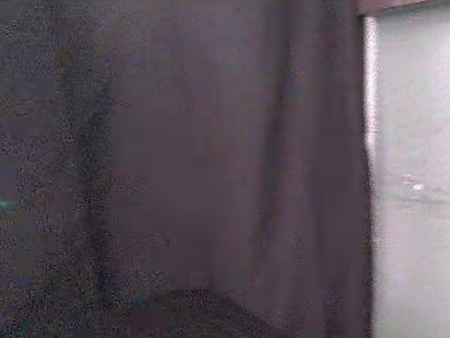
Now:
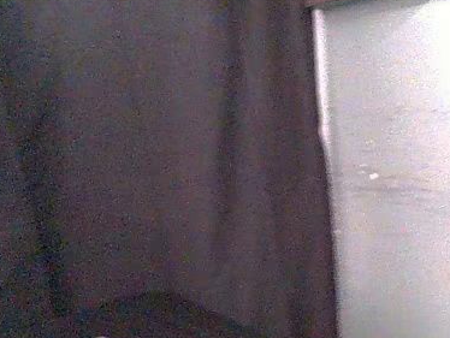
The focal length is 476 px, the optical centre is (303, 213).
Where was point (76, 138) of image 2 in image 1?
[128, 136]
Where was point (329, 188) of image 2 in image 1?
[371, 196]
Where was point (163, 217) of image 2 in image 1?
[206, 215]
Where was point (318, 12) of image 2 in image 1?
[370, 20]
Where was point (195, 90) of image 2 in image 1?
[245, 93]
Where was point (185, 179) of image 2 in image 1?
[230, 180]
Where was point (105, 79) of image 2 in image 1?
[159, 80]
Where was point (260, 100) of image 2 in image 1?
[308, 105]
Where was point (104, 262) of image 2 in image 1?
[147, 256]
